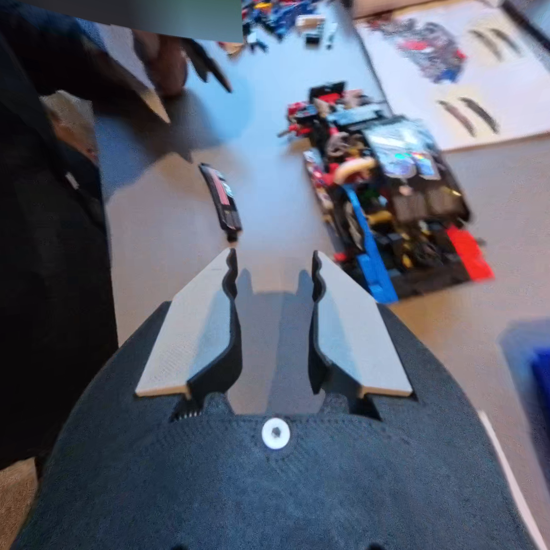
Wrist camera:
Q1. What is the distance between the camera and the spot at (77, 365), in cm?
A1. 22.7

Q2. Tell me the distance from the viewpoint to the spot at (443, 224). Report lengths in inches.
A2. 6.8

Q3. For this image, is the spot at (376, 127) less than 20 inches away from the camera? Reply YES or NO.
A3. YES.

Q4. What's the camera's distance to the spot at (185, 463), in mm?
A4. 45

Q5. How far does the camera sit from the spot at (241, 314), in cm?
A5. 21.5

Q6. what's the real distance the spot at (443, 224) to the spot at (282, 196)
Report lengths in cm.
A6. 14.9

